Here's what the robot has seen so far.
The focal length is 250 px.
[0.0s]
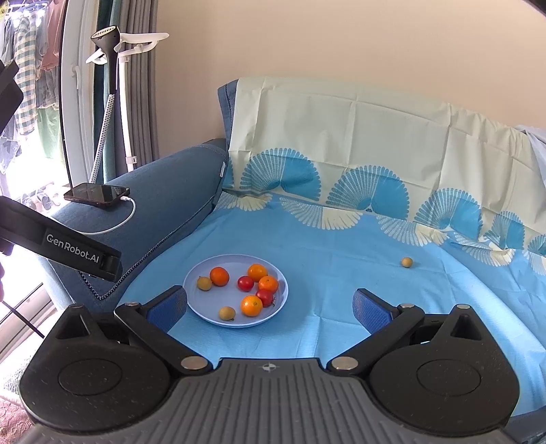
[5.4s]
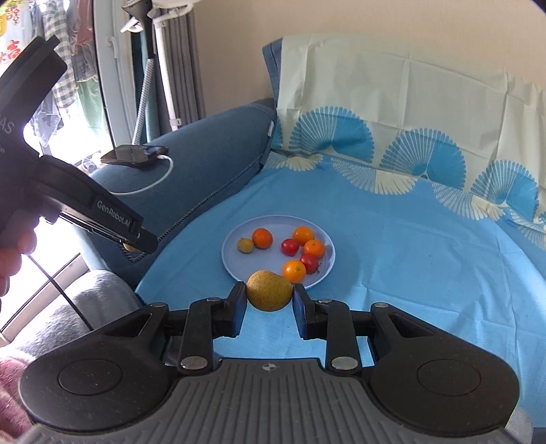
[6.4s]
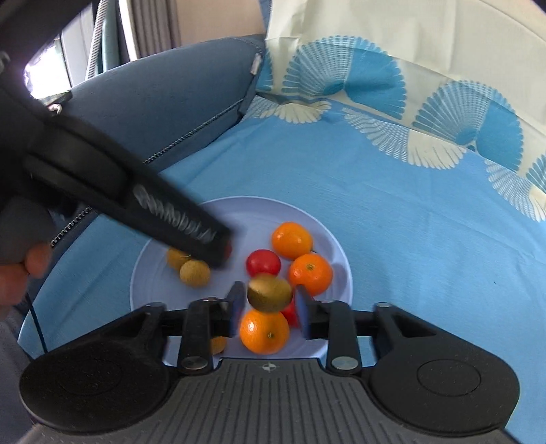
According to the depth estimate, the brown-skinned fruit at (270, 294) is 12.5 cm from the camera.
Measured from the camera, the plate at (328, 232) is 24.0 cm away.
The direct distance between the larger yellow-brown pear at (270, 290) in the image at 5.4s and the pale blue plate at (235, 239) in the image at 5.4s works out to 34.8 cm.
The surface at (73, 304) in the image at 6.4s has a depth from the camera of 19.3 cm.
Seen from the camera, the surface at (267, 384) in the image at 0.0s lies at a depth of 5.1 cm.
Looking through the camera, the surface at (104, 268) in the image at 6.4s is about 22.7 cm away.
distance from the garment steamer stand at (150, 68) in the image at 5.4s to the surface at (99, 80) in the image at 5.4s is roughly 38.2 cm
